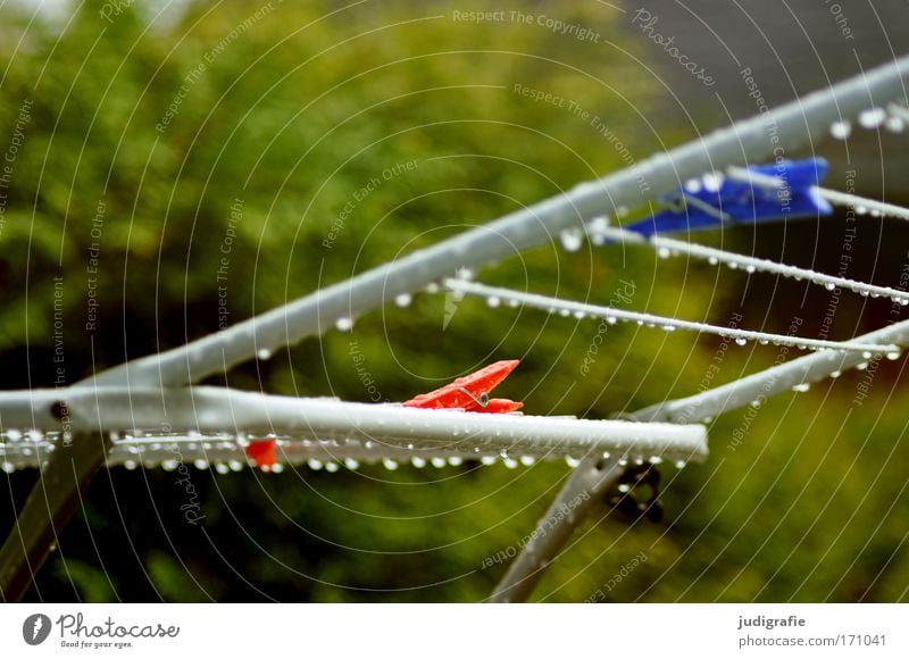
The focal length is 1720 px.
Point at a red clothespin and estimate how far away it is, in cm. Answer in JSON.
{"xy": [472, 392], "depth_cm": 63.0}
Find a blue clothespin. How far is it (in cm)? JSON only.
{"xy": [741, 197], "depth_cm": 63.2}
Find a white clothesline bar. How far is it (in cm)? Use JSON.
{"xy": [663, 319], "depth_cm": 64.5}
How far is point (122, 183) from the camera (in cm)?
87.6
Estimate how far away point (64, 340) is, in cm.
88.6
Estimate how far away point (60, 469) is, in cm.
55.7
